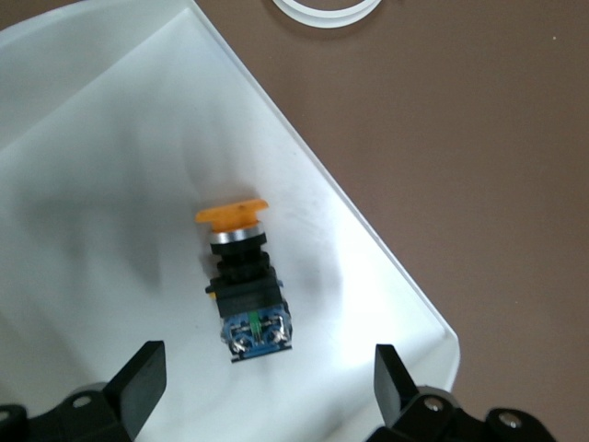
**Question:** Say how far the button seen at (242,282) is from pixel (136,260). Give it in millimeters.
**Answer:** Around 66 millimeters.

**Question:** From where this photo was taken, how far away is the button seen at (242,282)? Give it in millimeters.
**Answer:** Looks like 187 millimeters.

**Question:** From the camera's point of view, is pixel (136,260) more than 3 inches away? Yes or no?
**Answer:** yes

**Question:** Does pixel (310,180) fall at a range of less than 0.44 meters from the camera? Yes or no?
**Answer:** yes

